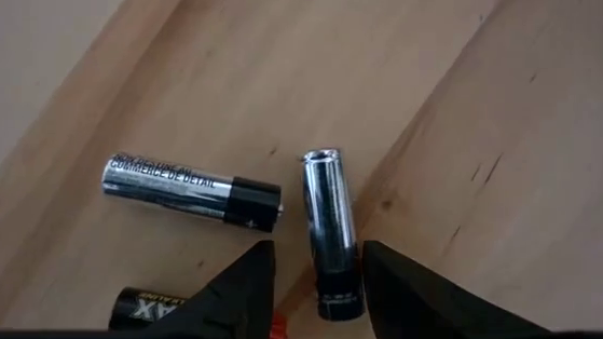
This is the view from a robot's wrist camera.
Could a parallel gripper set to 30 mm close around the silvery battery? Answer in JSON.
Answer:
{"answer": true}
In the real world, how long is the silvery battery? In millimetres, please. No need to be exact. Answer in JSON.
Answer:
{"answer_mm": 48}
